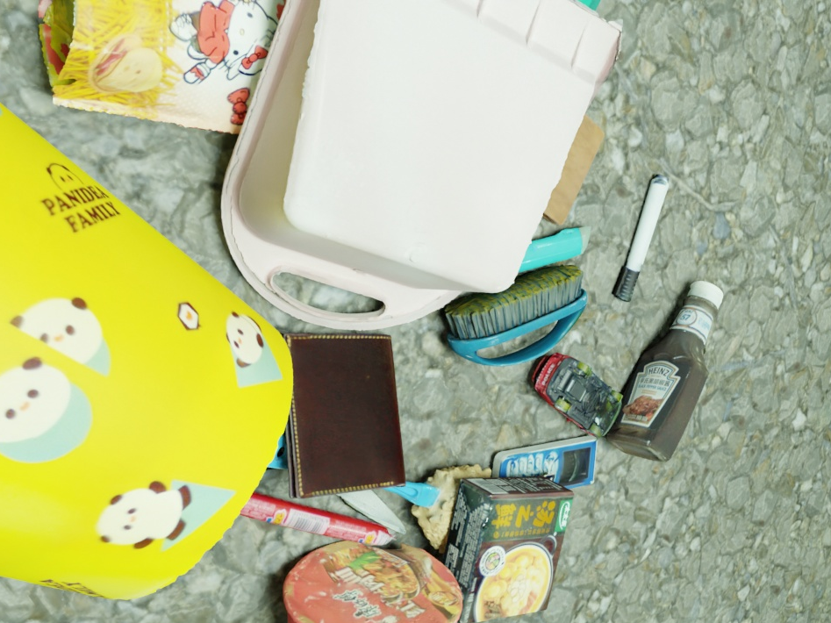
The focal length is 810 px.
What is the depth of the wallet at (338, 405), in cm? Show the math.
Edges: (342, 333), (342, 493)
Physical size ≈ 12.1 cm
Size in pixels = 493 - 333 = 160 px
Depth = focal length × physical size / size in pixels = 810 × 12.1 / 160 = 61.3 cm
